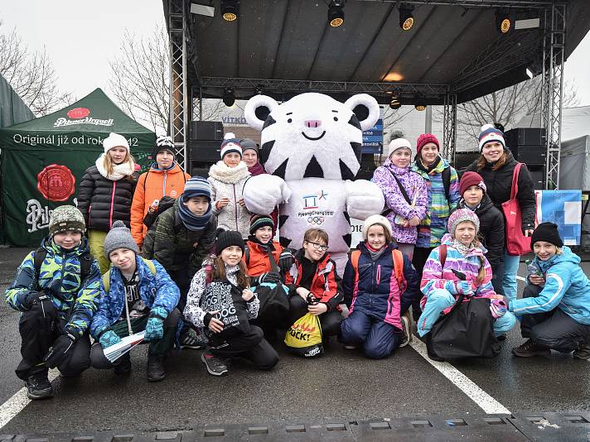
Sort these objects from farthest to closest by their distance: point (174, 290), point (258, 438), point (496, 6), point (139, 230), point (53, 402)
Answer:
point (496, 6) → point (139, 230) → point (174, 290) → point (53, 402) → point (258, 438)

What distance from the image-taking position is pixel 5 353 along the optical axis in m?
3.80

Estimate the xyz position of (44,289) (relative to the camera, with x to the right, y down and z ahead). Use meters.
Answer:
(-1.64, 0.45, 3.08)

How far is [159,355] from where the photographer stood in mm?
3347

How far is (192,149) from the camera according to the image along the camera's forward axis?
10.0 m

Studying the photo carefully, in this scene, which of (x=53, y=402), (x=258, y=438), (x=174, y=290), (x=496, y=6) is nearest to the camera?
(x=258, y=438)

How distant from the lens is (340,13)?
9.15 meters

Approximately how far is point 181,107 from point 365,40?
16.0 ft

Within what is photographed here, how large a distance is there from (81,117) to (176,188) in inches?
282

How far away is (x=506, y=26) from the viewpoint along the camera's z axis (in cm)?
969

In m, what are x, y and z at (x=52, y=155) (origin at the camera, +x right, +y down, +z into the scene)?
(-5.20, -1.41, 10.09)

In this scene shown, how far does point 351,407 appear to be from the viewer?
2.81 m

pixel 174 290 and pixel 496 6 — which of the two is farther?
pixel 496 6

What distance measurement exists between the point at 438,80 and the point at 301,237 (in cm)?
1187

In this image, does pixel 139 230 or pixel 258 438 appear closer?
pixel 258 438

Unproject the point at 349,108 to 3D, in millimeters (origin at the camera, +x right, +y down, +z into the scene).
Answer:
(533, -1111, 4636)

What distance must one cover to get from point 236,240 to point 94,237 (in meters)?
1.67

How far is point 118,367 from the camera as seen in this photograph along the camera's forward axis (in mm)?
3363

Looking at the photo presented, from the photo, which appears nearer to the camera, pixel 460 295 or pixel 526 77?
pixel 460 295

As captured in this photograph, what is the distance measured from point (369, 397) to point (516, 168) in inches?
102

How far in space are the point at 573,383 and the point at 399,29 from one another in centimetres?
975

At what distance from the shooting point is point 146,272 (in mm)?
3369

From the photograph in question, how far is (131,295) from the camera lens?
3.33 meters
